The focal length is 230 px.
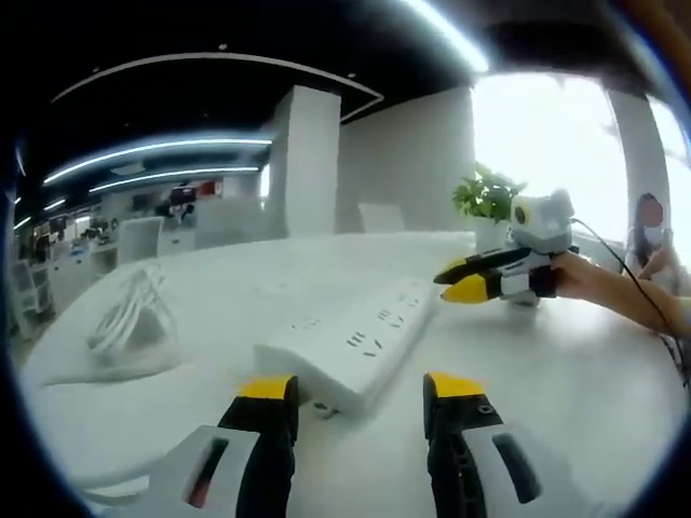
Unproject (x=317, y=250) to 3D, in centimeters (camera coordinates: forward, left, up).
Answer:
(62.8, 10.2, 5.8)

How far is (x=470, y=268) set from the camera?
25.4 cm

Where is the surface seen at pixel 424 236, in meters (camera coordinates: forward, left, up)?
(1.088, -0.350, 0.174)

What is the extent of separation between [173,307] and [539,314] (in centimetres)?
50.4

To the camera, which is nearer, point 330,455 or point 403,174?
point 330,455

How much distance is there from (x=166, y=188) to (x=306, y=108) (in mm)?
3260

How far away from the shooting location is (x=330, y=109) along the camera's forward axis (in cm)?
239.1

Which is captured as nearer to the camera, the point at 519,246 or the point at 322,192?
the point at 519,246

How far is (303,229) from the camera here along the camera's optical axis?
259.5cm

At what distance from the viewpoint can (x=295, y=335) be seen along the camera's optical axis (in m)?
0.134

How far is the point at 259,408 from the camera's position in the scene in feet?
0.234

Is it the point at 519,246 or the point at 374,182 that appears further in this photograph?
the point at 374,182

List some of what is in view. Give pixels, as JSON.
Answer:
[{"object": "white counter", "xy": [561, 389]}]

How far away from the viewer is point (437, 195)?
2.321m

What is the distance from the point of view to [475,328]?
0.219 meters

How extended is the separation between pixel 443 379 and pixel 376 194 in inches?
123.71

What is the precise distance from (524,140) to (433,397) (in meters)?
2.407

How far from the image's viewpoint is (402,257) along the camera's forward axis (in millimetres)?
582
